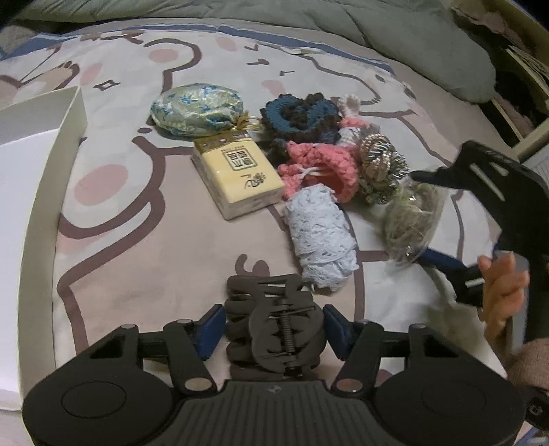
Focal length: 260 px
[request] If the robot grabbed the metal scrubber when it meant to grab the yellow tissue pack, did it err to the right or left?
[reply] right
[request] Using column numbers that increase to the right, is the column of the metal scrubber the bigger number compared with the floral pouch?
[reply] yes
